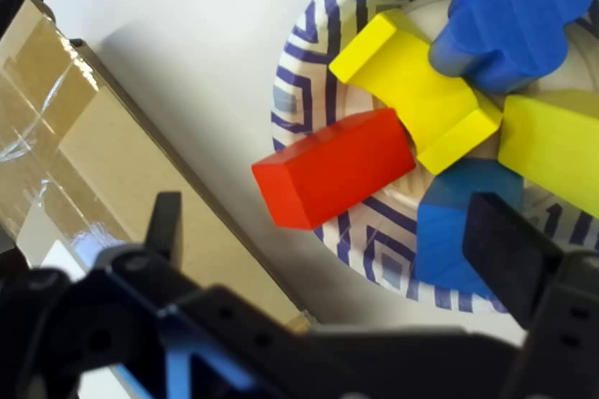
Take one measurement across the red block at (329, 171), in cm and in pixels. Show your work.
Physical size ≈ 6.3 cm
Endpoints: (266, 204), (405, 134)
Size in the image = √((405 − 266)² + (204 − 134)²) = 156 px
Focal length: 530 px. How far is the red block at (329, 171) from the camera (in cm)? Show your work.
Distance = focal length × physical size / size in the image = 530 × 6.3 / 156 = 21.4 cm
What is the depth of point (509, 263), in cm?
13.6
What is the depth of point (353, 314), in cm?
28.3
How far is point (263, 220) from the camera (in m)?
0.298
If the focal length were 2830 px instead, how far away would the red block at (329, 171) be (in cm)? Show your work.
Distance = focal length × physical size / size in the image = 2830 × 6.3 / 156 = 114.3 cm
